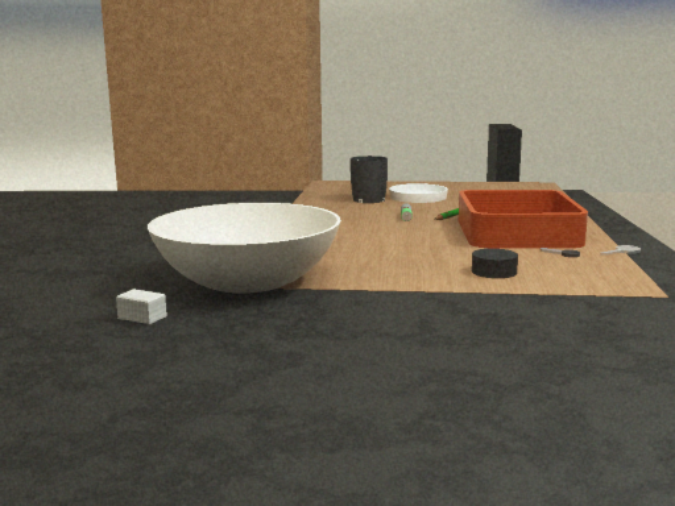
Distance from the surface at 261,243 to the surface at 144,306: 4 in
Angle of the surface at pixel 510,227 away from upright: 0 deg
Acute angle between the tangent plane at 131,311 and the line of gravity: 0 deg
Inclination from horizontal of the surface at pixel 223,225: 61 deg
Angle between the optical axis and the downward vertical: 75 deg
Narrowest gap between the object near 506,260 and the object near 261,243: 5 in
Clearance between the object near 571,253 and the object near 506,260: 3 in
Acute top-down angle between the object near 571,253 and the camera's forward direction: 54 deg
